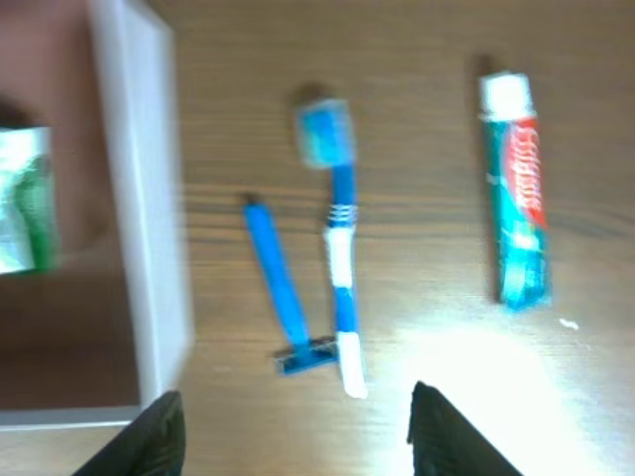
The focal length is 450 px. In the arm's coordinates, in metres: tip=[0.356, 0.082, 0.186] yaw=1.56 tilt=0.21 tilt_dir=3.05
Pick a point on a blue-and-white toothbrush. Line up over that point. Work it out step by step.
Blue-and-white toothbrush: at (323, 117)
Spot straight below the gripper: (277, 238)
Error right in the image ≈ 0.026 m
Error up in the image ≈ 0.071 m
Image right, in the arm's axes = (cos(yaw), sin(yaw)) = (cos(1.56), sin(1.56)) = (0.011, 1.000)
Image up, in the arm's axes = (-sin(yaw), cos(yaw)) = (-1.000, 0.011)
Move = error right × image right + error up × image up = 0.026 × (0.011, 1.000) + 0.071 × (-1.000, 0.011) = (-0.071, 0.027) m
Goal = tip + move = (0.356, 0.082) + (-0.071, 0.027) = (0.285, 0.109) m
Length of the move = √((-0.071)² + 0.027²) = 0.076 m
Lined up already (within 0.02 m)? 0.076 ≥ 0.02, so no
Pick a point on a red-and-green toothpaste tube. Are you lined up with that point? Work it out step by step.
Red-and-green toothpaste tube: at (510, 113)
Spot straight below the gripper: (277, 238)
Error right in the image ≈ 0.131 m
Error up in the image ≈ 0.074 m
Image right, in the arm's axes = (cos(yaw), sin(yaw)) = (cos(1.56), sin(1.56)) = (0.011, 1.000)
Image up, in the arm's axes = (-sin(yaw), cos(yaw)) = (-1.000, 0.011)
Move = error right × image right + error up × image up = 0.131 × (0.011, 1.000) + 0.074 × (-1.000, 0.011) = (-0.073, 0.132) m
Goal = tip + move = (0.356, 0.082) + (-0.073, 0.132) = (0.283, 0.214) m
Length of the move = √((-0.073)² + 0.132²) = 0.151 m
Lined up (within 0.02 m)? 0.151 ≥ 0.02, so no
